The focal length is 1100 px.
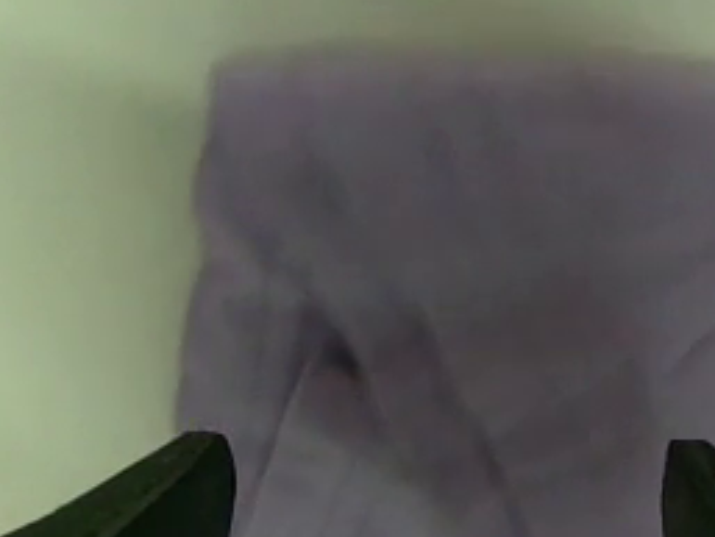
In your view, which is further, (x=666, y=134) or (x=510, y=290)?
(x=510, y=290)

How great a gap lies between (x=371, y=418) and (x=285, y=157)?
49mm

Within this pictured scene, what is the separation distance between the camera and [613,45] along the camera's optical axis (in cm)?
13.7

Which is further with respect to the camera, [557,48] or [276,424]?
[276,424]

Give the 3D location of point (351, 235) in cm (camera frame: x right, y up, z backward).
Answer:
(0.0, 0.5, -16.3)

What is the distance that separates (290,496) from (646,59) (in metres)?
0.104

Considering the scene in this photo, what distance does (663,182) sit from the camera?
0.477 ft

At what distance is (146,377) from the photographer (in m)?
0.191

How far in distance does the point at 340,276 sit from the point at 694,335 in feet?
0.177

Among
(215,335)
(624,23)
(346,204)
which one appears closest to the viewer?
(624,23)

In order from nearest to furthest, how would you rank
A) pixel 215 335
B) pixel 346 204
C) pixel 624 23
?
pixel 624 23, pixel 346 204, pixel 215 335

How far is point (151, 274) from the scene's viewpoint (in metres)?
0.177

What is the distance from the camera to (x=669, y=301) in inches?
6.14

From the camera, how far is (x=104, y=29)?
154mm

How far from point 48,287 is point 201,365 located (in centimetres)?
2.7

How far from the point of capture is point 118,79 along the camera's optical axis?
15.8 centimetres

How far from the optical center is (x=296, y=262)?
6.63 inches

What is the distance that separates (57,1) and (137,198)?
0.031 m

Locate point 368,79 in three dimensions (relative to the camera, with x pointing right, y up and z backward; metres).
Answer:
(0.002, 0.025, -0.148)

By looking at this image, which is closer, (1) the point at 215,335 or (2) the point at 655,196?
(2) the point at 655,196

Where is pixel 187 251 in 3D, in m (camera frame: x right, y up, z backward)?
(-0.026, 0.002, -0.173)

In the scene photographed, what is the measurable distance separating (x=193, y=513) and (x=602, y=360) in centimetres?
6.8

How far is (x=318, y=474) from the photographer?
194 millimetres
